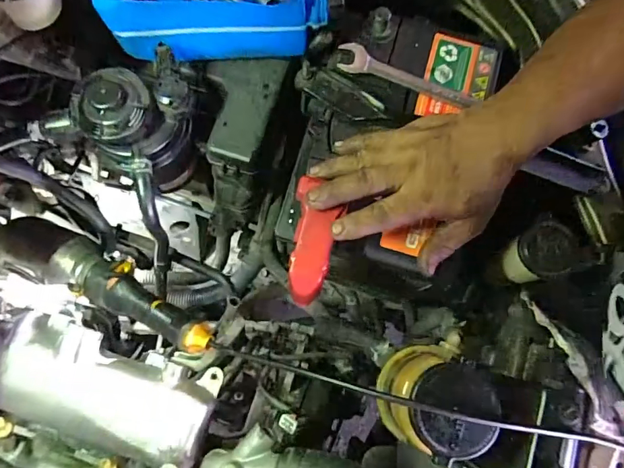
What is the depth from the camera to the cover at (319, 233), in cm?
37.3
